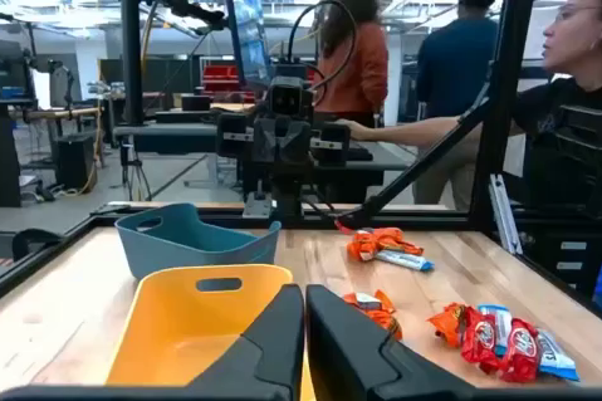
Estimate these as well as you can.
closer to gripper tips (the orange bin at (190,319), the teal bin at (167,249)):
The orange bin
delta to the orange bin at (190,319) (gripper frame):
Left: 89 mm, then down: 171 mm, then forward: 260 mm
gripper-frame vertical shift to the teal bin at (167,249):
Down: 130 mm
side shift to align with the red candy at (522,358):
Right: 218 mm
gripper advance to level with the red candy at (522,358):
206 mm
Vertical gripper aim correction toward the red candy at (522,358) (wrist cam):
Down
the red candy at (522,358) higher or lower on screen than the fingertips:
Lower
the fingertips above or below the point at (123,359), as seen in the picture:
Above
